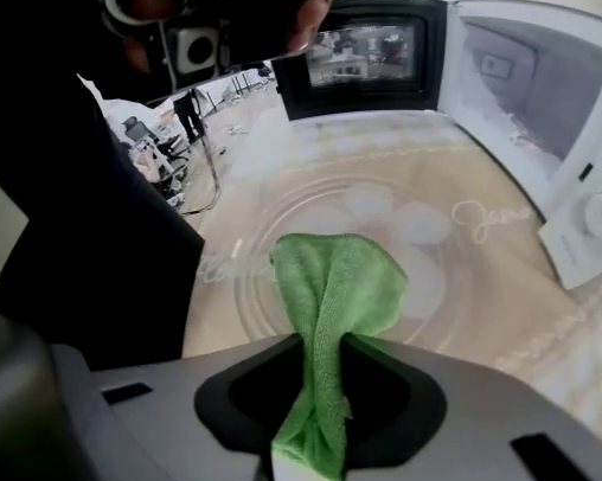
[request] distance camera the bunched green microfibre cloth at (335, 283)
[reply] About 0.108 m
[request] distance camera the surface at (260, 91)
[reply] About 4.103 m
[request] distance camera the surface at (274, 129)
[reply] About 0.416 m
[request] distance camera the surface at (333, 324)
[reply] About 0.100 m
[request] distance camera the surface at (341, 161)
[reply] About 0.267 m
